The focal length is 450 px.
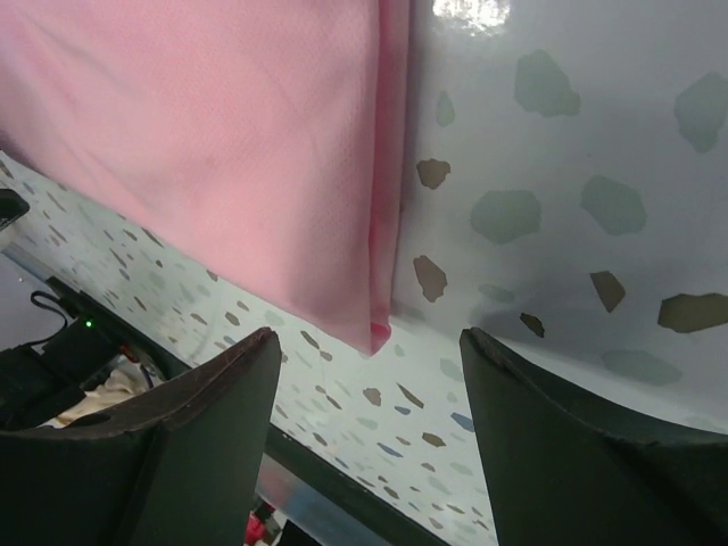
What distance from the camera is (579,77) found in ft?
0.278

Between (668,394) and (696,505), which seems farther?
(668,394)

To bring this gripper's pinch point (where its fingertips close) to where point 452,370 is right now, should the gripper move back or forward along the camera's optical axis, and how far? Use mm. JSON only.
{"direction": "forward", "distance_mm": 32}

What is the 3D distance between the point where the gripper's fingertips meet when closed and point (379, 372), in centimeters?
7.7

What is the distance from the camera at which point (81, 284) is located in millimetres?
506

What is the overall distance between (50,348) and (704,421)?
58.9cm

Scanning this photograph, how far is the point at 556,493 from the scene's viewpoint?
0.073m

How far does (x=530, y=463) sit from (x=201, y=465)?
2.46 inches

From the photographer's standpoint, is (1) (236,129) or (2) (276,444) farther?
(2) (276,444)

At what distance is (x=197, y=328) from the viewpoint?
0.351 metres

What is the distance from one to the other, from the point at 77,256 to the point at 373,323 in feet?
1.260

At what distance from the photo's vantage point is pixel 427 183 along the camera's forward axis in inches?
4.85

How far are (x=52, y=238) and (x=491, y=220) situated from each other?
1.521 feet

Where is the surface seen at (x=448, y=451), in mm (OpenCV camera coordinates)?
(41, 91, 239)

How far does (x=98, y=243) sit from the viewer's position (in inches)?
13.77

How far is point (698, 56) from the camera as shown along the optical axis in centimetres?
7.3

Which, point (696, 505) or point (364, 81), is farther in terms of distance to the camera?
point (364, 81)

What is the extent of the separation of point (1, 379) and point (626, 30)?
0.584 metres

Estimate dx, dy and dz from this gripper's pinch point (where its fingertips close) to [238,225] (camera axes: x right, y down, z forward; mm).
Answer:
(-46, -37, 8)

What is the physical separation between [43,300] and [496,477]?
2.124ft

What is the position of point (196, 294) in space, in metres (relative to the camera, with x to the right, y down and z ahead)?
(-0.118, 0.009, 0.298)

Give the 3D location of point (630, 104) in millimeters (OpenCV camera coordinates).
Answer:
(48, -33, 83)

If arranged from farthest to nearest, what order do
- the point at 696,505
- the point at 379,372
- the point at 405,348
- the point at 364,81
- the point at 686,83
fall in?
the point at 379,372, the point at 405,348, the point at 364,81, the point at 686,83, the point at 696,505

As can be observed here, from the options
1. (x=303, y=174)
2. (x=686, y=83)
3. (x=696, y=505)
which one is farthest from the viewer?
(x=303, y=174)

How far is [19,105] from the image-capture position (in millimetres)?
210

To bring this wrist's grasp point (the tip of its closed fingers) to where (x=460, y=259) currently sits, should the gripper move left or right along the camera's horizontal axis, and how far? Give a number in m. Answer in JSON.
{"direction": "right", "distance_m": 0.028}

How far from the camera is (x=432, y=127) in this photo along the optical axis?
11.0 cm
